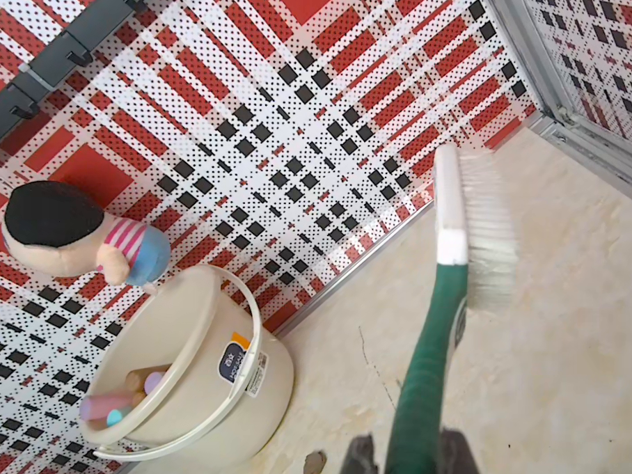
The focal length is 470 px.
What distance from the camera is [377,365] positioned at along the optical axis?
0.588 meters

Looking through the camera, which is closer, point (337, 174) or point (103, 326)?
point (337, 174)

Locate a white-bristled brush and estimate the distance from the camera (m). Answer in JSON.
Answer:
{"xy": [483, 230], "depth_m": 0.153}

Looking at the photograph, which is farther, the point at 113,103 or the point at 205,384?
the point at 113,103

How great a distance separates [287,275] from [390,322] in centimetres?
24.5

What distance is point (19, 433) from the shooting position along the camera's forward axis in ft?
2.834

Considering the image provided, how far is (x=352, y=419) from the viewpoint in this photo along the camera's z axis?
22.40 inches

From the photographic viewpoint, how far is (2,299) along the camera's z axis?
0.742m

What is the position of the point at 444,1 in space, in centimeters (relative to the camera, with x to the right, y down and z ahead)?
(17.8, -30.3, 60.5)

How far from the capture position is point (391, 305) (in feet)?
2.075

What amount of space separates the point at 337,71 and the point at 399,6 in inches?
4.60

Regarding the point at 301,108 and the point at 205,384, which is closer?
the point at 205,384

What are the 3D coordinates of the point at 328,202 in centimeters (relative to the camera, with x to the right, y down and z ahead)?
(2.7, -5.2, 75.3)

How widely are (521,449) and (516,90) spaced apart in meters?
0.499

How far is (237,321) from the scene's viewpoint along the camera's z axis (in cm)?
62.2

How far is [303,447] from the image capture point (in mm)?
602

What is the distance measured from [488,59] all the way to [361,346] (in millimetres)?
429

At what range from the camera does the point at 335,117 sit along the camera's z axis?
2.228 ft
